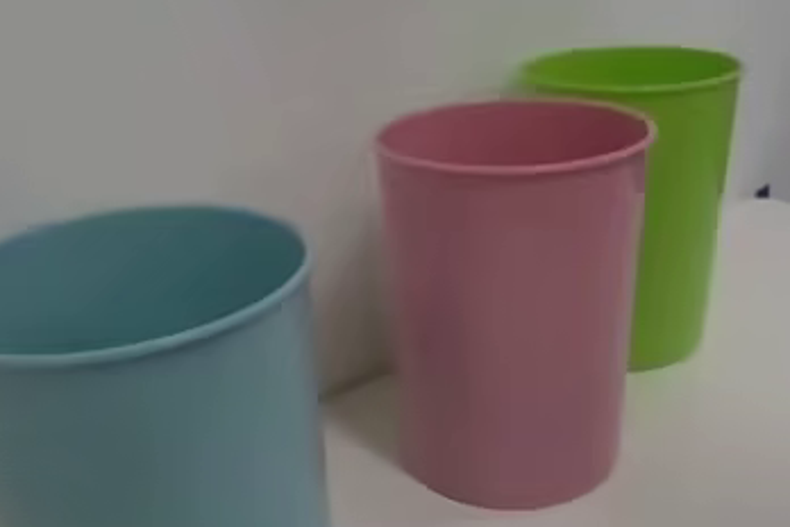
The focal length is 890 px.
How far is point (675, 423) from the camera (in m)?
0.635
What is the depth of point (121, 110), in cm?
51.1
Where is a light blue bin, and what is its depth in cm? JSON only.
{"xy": [144, 489], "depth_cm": 33.0}
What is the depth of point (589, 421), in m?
0.547
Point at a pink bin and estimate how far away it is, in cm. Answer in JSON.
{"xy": [514, 310], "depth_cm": 49.6}
